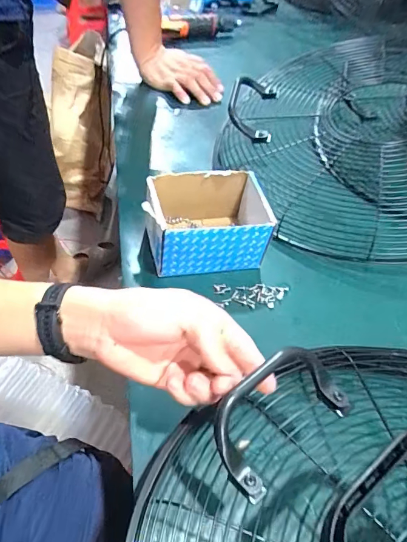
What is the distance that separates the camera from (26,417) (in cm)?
56.8

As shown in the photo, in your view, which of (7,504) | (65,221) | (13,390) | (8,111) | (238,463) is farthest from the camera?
(65,221)

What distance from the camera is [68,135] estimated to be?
1.52 m

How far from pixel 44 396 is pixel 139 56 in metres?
0.68

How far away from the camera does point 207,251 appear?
456mm

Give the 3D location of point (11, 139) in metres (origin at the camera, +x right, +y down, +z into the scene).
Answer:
(-0.375, -0.247, 0.724)

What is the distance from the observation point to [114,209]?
166.7 cm

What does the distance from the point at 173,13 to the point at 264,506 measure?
1039mm

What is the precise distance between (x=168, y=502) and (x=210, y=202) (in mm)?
370

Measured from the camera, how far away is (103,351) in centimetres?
27.2

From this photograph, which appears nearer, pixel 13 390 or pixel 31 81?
pixel 13 390

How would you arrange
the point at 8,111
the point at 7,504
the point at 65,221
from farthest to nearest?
the point at 65,221
the point at 8,111
the point at 7,504

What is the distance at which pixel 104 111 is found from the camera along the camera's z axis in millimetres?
1500

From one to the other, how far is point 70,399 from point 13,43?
605 mm

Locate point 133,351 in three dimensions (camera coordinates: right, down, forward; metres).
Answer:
(-0.055, 0.063, 0.275)

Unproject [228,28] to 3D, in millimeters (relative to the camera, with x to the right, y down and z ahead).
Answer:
(36, -514, 959)

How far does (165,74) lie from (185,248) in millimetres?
492

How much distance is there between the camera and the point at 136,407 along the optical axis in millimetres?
344

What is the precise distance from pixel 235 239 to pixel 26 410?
44.7 centimetres

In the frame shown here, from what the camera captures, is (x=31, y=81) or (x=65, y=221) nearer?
(x=31, y=81)

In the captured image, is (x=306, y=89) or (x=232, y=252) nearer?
(x=232, y=252)

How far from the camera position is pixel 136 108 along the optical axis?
737 millimetres

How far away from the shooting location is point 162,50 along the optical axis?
2.717 feet
